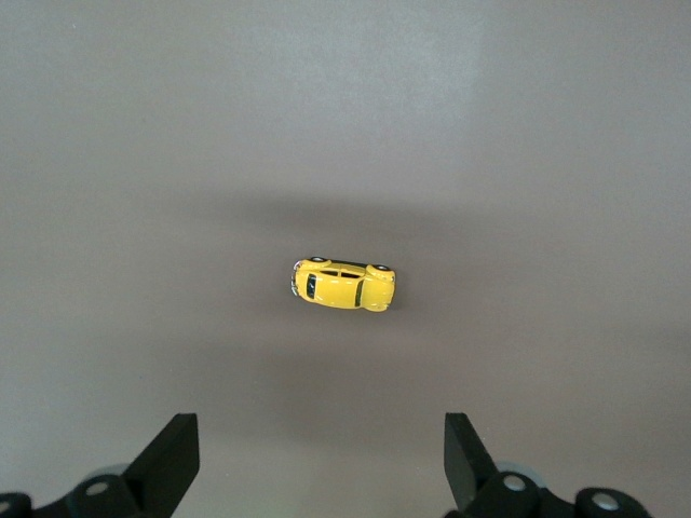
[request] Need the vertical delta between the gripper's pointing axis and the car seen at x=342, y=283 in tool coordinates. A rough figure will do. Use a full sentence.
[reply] On the wrist cam picture, the car seen at x=342, y=283 is away from where the fingers aim, vertically, by 2 cm up.
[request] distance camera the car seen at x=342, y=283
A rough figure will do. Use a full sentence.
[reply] The depth of the car seen at x=342, y=283 is 42 cm.
